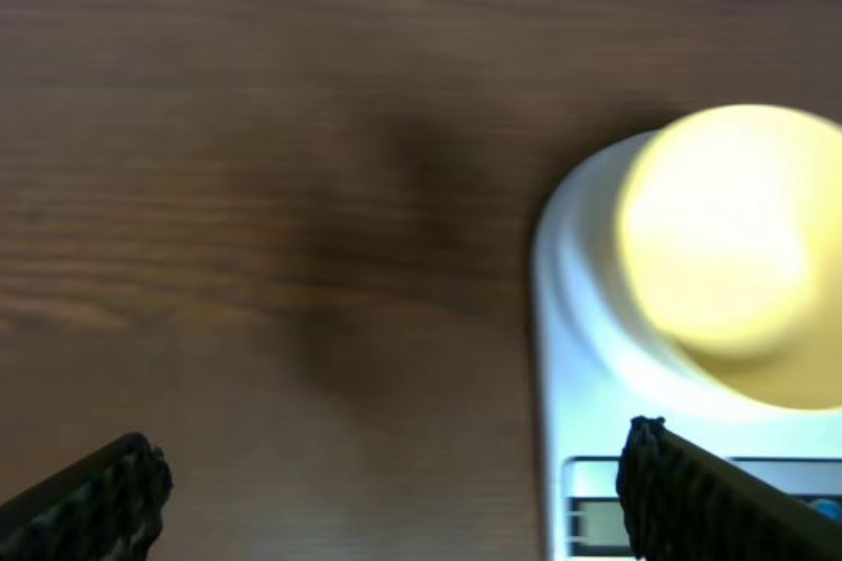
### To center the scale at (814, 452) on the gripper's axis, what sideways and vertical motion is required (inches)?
It's 7.5 in to the right and 3.8 in down in the gripper's frame.

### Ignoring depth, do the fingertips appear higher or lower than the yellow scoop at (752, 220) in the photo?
The fingertips are lower in the photo.

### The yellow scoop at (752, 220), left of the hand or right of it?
Confirmed: right.

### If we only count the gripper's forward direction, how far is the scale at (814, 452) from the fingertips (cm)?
Estimated 9.8 cm.

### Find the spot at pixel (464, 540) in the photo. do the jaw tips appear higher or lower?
The jaw tips are higher in the photo.

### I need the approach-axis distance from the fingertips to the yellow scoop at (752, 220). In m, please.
Still 0.147 m.

